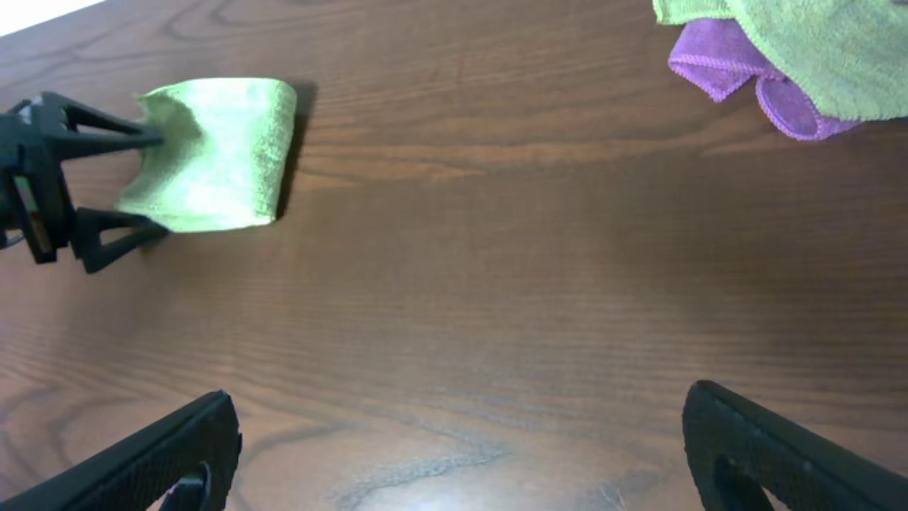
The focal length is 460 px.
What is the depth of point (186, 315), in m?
0.387
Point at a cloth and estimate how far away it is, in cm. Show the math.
Pixel: (206, 185)
Endpoints: (191, 232), (222, 79)
Size in pixels = sqrt((222 - 191)^2 + (232 - 79)^2) = 156 px
Physical size: about 13.6 cm
Depth = focal length * physical size / size in pixels = 460 * 13.6 / 156 = 40.1 cm
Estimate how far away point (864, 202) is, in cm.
23.6
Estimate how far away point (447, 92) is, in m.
0.365
